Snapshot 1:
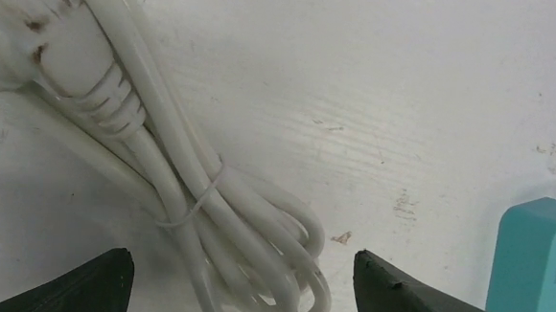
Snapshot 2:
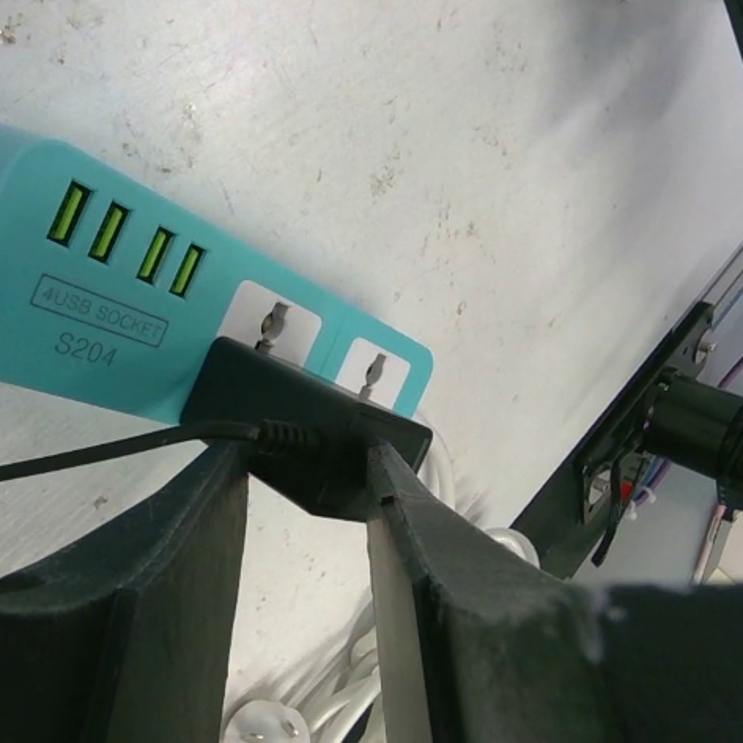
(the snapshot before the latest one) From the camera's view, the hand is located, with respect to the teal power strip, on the left.
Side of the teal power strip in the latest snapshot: left.
